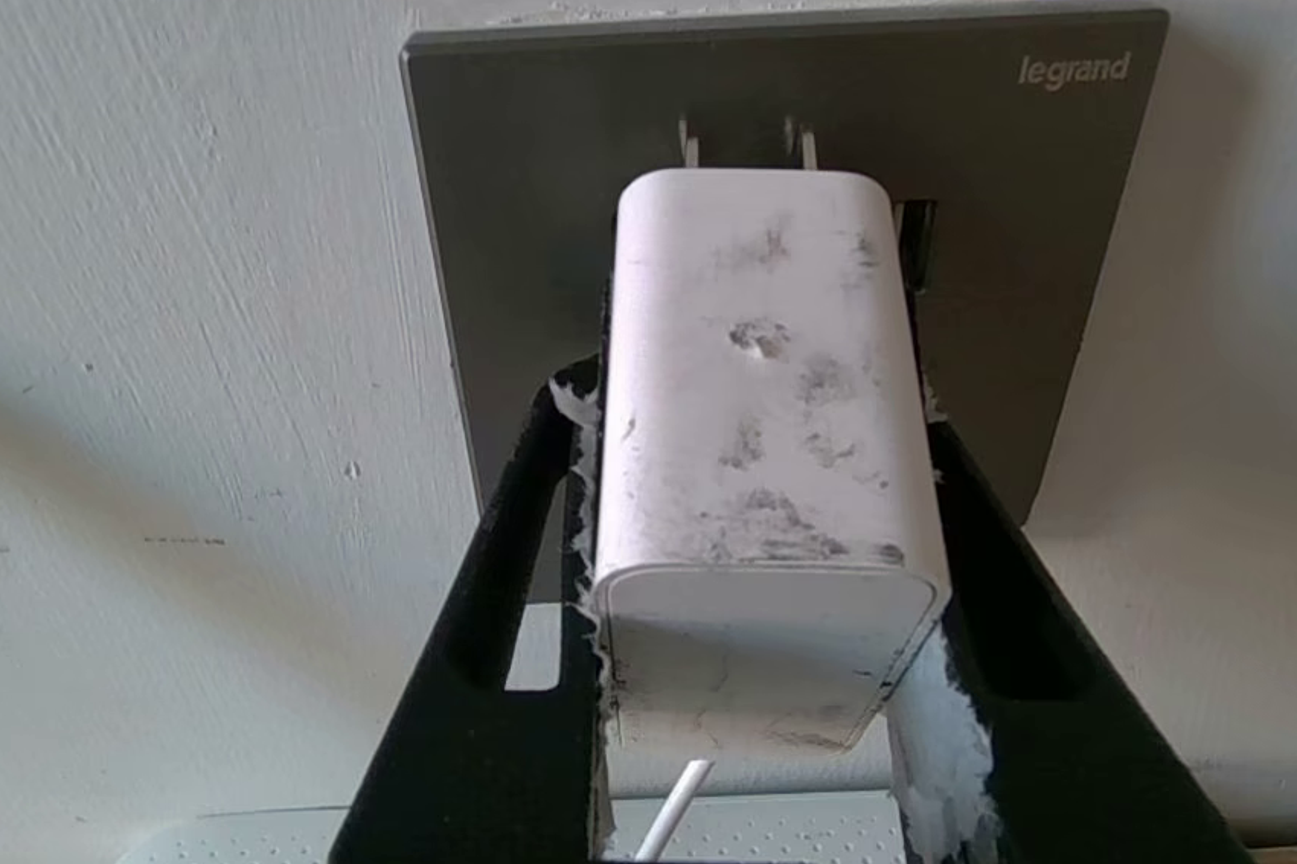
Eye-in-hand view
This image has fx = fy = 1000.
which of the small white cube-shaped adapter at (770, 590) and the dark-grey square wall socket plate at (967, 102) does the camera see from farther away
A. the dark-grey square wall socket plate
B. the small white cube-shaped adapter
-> A
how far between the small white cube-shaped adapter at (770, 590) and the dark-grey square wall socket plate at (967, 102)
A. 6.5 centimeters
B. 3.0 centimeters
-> A
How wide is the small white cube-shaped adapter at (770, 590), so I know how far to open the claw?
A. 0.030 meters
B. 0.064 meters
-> A
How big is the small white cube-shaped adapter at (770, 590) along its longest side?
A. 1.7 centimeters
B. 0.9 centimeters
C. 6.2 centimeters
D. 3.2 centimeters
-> C
